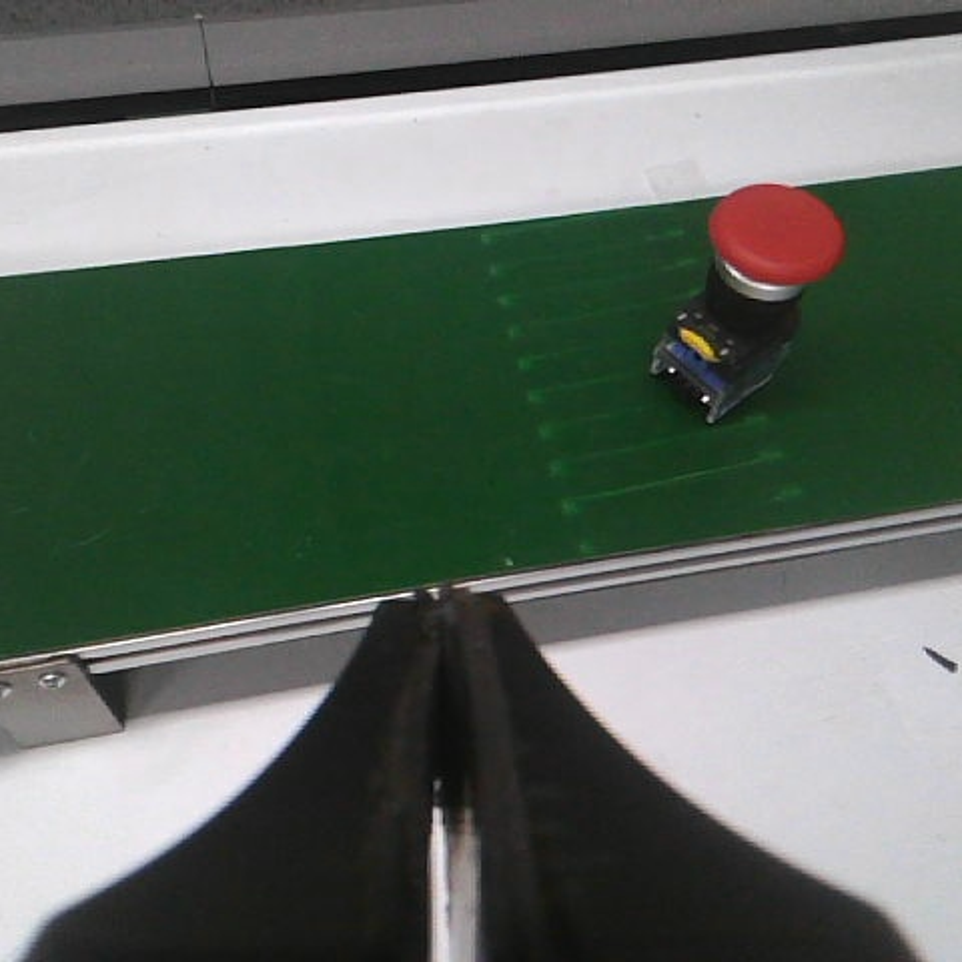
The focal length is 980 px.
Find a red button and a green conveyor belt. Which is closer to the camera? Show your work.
Red button: pixel (774, 231), depth ≈ 28.7 cm
Green conveyor belt: pixel (47, 461), depth ≈ 32.1 cm
Depths: 28.7 < 32.1
Answer: red button
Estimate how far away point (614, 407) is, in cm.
34.2
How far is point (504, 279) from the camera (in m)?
0.37
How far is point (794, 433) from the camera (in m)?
0.34
